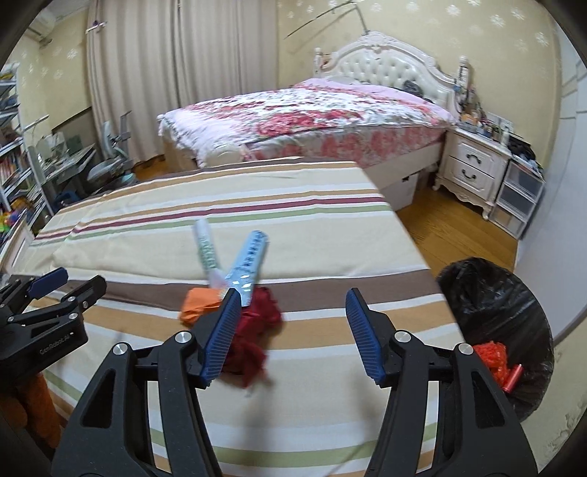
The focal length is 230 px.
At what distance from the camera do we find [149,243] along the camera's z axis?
0.241 metres

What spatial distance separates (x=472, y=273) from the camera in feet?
0.893

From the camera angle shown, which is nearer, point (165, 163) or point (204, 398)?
point (204, 398)

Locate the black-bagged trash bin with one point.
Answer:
[492, 305]

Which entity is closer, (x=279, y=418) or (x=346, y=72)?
(x=279, y=418)

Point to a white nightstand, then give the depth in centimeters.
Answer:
(473,165), 118.4 centimeters

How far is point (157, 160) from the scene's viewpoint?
2353 millimetres

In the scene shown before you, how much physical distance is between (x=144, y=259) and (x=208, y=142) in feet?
1.436

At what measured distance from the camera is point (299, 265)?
0.207 meters

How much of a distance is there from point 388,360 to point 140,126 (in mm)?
2956

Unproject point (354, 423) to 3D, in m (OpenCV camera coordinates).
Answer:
(0.038, 0.118, 0.102)

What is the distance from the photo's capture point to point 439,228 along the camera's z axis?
1.216m

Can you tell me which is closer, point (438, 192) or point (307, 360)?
point (307, 360)

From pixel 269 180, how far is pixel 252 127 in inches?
14.11

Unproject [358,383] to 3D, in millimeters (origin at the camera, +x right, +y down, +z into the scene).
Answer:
(43, 98, 124)

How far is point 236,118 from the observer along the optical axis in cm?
69.8

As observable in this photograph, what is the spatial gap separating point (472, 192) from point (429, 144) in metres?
0.524

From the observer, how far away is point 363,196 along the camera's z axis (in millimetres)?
291

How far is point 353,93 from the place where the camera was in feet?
5.062
